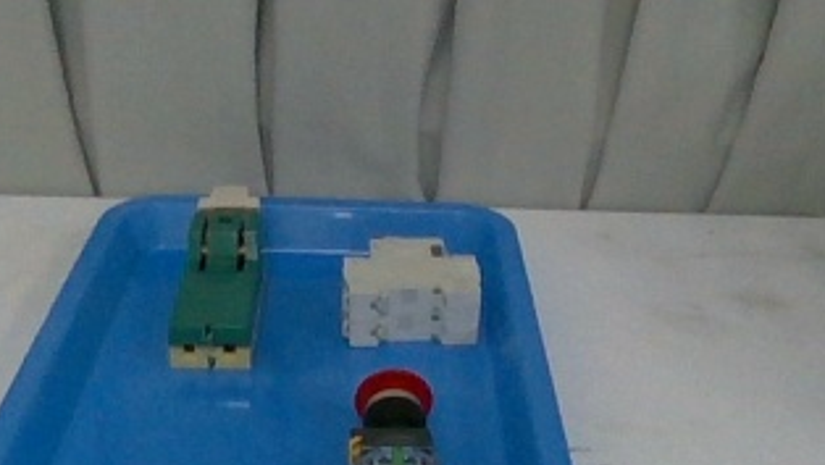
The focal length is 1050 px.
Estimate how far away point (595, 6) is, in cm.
66.1
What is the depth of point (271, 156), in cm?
71.3
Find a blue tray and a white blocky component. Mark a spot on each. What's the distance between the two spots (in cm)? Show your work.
Blue tray: at (158, 463), depth ≈ 49.5 cm
White blocky component: at (411, 290), depth ≈ 56.6 cm
Difference across the image ≈ 14.7 cm
Depth difference = 56.6 - 49.5 = 7.1 cm
Distance = √(difference across the image² + depth difference²) = √(14.7² + 7.1²) = 16.3 cm
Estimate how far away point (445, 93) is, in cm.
70.7
